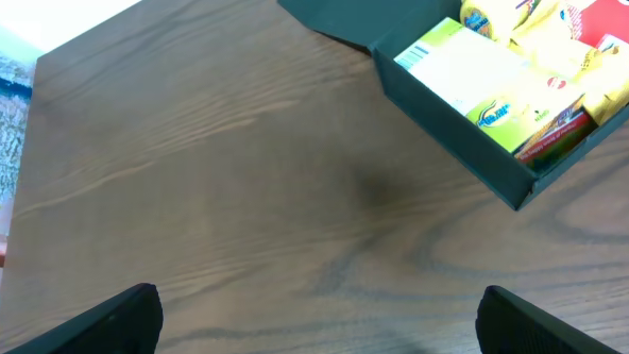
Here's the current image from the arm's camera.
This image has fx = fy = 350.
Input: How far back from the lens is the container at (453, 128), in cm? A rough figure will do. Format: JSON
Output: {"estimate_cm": 30}
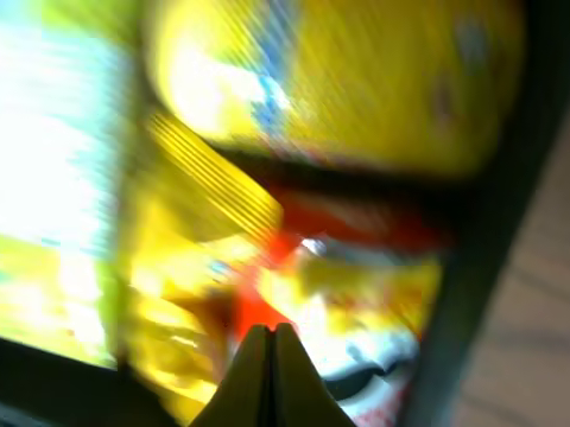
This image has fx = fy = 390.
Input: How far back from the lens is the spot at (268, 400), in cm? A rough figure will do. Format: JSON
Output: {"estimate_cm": 7}
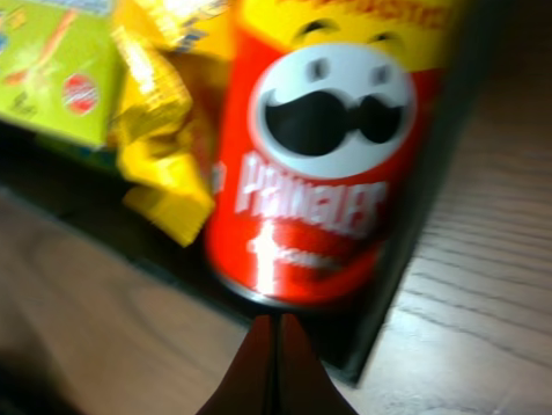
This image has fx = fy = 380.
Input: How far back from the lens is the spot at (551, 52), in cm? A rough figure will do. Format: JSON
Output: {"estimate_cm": 12}
